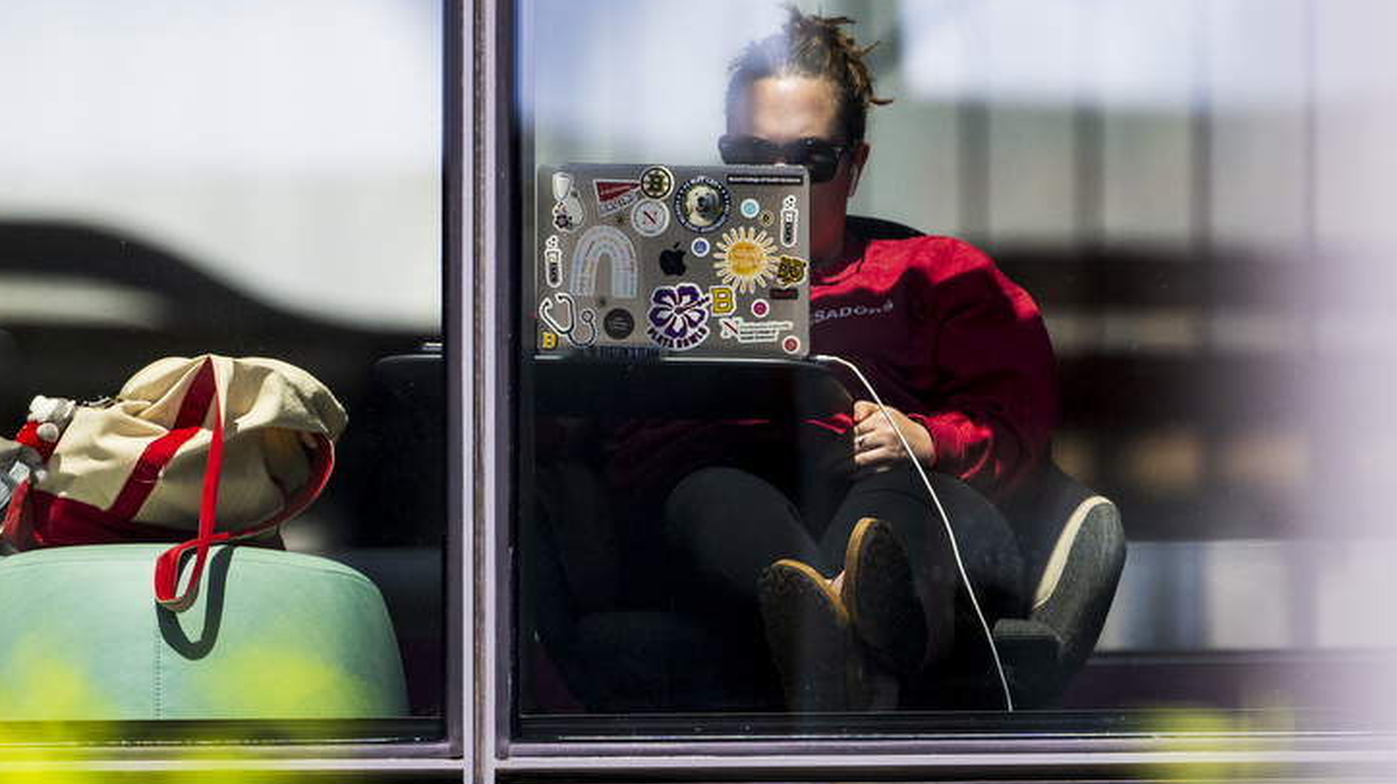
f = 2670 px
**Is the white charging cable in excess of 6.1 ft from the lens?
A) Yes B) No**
A

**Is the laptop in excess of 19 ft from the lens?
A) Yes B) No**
B

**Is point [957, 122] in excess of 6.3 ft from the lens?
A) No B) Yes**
B

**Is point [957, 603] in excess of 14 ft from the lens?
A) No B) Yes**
A

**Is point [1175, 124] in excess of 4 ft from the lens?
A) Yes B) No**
A

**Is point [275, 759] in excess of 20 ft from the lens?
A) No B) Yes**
A

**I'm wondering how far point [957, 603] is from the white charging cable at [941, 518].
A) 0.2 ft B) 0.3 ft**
B

